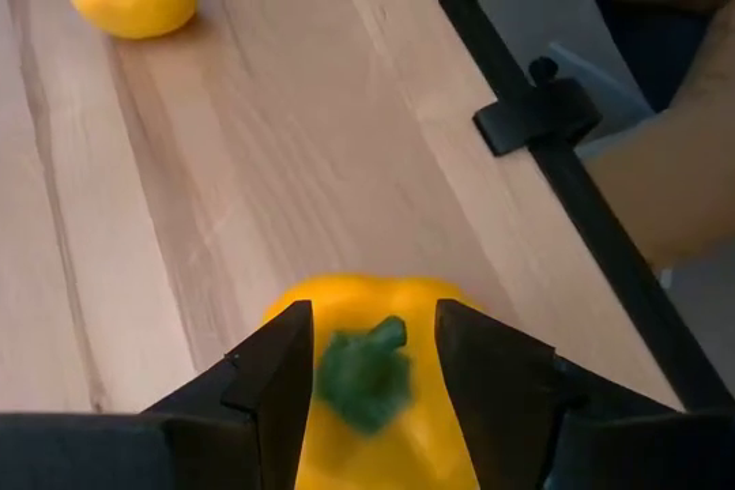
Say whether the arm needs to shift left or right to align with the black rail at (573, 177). right
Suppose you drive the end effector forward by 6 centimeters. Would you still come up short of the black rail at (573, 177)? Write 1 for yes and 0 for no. 1
